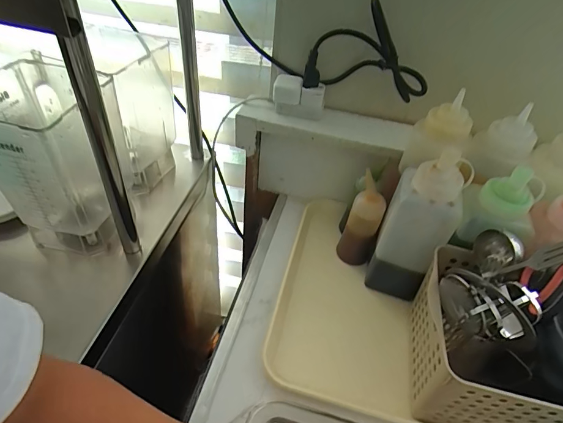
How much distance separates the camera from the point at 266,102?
0.59m

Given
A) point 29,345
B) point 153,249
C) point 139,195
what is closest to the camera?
point 29,345

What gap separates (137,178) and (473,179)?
49.3 centimetres

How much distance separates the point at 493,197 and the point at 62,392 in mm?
477

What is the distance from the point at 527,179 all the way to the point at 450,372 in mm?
230

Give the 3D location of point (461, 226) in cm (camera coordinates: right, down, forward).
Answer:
(21.9, 1.8, 44.6)

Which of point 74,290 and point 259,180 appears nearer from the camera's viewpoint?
point 74,290

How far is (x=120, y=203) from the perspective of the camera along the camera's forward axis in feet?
1.66

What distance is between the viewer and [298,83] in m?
0.57

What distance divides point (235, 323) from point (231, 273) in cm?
66.7

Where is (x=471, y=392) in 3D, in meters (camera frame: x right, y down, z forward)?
(0.183, 0.174, 0.353)

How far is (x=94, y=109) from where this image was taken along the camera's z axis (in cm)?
39.9

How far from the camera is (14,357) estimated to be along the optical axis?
0.27m

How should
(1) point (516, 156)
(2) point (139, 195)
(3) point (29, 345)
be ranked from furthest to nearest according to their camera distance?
1. (2) point (139, 195)
2. (1) point (516, 156)
3. (3) point (29, 345)

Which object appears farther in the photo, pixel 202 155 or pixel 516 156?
pixel 202 155

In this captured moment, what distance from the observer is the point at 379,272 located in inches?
20.90

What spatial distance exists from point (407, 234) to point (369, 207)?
0.07 metres

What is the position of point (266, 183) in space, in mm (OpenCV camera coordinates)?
(-28, -52, 690)

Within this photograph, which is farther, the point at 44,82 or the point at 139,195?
the point at 139,195

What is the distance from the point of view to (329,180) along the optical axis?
2.102ft

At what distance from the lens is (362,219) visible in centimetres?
53.8

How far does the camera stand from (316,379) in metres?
0.47

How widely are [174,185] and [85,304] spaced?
9.45 inches
